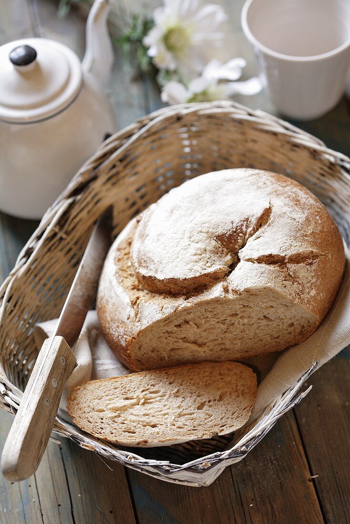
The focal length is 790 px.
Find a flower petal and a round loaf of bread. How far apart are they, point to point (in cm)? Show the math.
Flower petal: pixel (245, 87), depth ≈ 82.4 cm
Round loaf of bread: pixel (221, 271), depth ≈ 63.5 cm
Gap in the image plane ≈ 19.3 cm
Depth gap = 82.4 - 63.5 = 18.9 cm
Total distance = √(gap in the image plane² + depth gap²) = √(19.3² + 18.9²) = 27.0 cm
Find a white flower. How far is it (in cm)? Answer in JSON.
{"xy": [212, 84], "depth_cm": 81.3}
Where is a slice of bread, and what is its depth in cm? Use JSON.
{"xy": [166, 404], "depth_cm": 64.7}
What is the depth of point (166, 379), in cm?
65.8
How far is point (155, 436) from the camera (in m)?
0.624
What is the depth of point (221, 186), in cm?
67.5
